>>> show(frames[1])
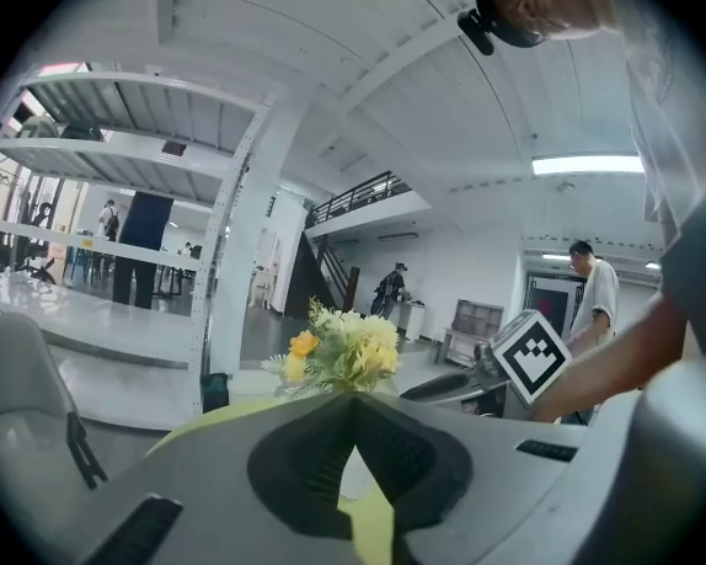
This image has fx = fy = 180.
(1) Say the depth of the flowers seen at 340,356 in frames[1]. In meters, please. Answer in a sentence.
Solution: I'd estimate 0.21 m.
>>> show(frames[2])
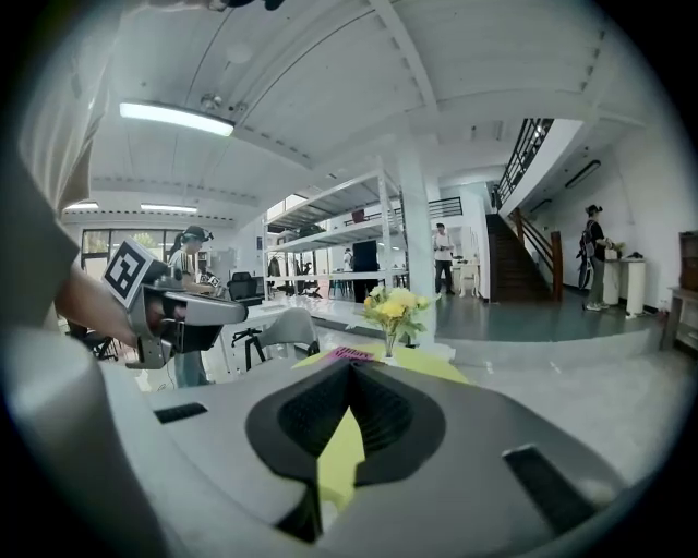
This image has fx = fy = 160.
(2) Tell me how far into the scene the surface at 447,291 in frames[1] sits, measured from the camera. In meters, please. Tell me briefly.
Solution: 3.57 m, roughly.
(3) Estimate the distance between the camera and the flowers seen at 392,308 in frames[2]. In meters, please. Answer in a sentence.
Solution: The camera is 0.41 m from the flowers seen at 392,308 in frames[2].
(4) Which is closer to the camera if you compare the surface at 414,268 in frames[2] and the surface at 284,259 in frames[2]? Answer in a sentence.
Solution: The surface at 414,268 in frames[2] sits closer.
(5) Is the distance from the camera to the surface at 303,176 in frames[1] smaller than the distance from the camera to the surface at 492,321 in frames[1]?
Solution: nope
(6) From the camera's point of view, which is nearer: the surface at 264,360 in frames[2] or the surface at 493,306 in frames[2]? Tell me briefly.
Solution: the surface at 264,360 in frames[2]
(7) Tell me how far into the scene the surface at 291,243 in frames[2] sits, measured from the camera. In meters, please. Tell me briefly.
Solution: Somewhere near 1.91 m.
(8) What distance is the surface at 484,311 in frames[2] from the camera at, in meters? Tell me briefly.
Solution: Around 2.21 m.
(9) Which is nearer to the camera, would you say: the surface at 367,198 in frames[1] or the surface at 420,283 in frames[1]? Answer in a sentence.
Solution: That would be the surface at 420,283 in frames[1].
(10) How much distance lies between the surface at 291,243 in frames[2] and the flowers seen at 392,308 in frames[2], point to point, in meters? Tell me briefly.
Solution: 1.77 m or so.
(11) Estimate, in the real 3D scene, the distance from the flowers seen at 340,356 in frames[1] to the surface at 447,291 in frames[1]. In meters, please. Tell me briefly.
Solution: Roughly 3.90 m in a straight line.
